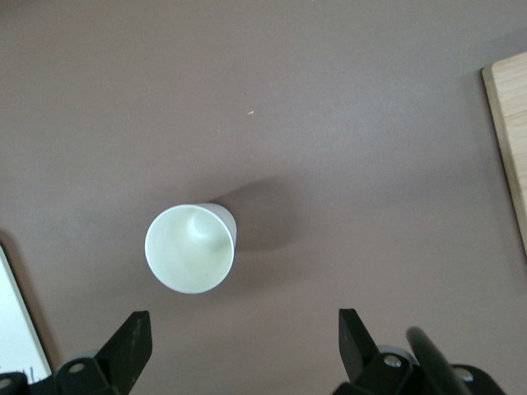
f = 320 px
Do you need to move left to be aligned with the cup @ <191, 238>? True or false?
true
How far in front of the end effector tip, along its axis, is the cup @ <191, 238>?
about 18.1 centimeters
